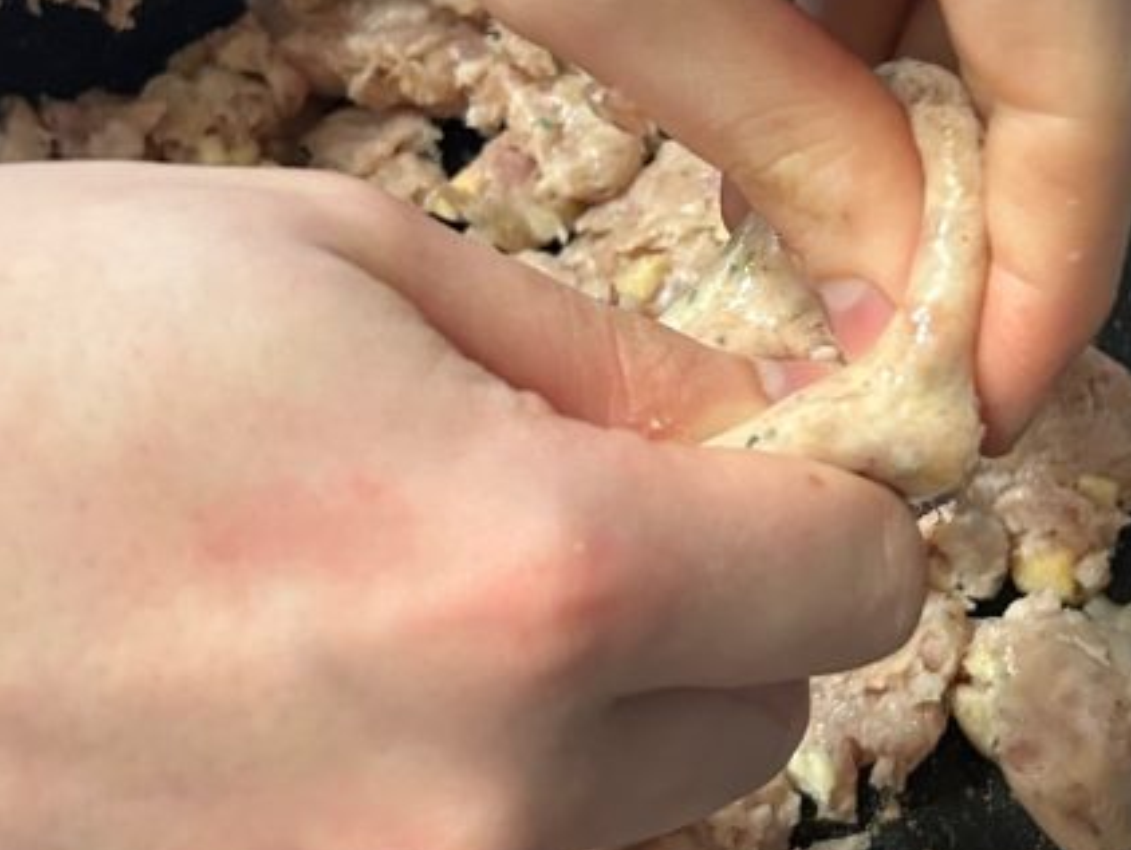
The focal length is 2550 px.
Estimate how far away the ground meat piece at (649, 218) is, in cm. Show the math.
Opposite edges: (576, 289), (712, 168)
True size ≈ 2.7 cm
Size in pixels = √((712 - 576)² + (289 - 168)²) = 182 px
Distance from the camera = focal length × true size / size in pixels = 2550 × 2.7 / 182 = 37.8 cm
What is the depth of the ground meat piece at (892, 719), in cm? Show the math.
Opposite edges: (789, 773), (973, 626)
True size ≈ 3.1 cm
Size in pixels = √((973 - 789)² + (773 - 626)²) = 236 px
Distance from the camera = focal length × true size / size in pixels = 2550 × 3.1 / 236 = 33.5 cm
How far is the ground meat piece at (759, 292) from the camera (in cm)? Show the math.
Opposite edges: (720, 253), (836, 359)
True size ≈ 1.8 cm
Size in pixels = √((836 - 720)² + (359 - 253)²) = 157 px
Distance from the camera = focal length × true size / size in pixels = 2550 × 1.8 / 157 = 29.2 cm
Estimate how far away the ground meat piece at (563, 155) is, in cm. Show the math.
Opposite edges: (474, 68), (645, 167)
True size ≈ 3.0 cm
Size in pixels = √((645 - 474)² + (167 - 68)²) = 198 px
Distance from the camera = focal length × true size / size in pixels = 2550 × 3.0 / 198 = 38.6 cm
